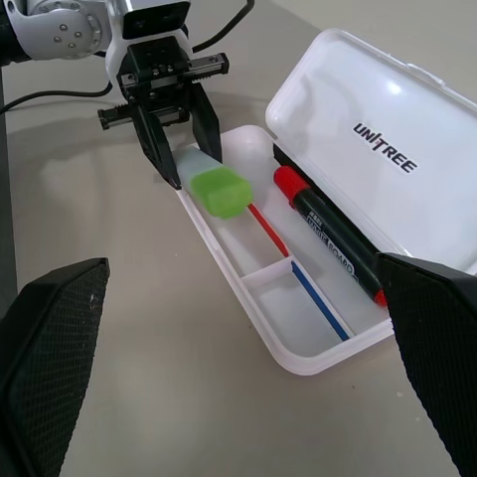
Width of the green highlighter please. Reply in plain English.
For the green highlighter, the width is 29 mm.
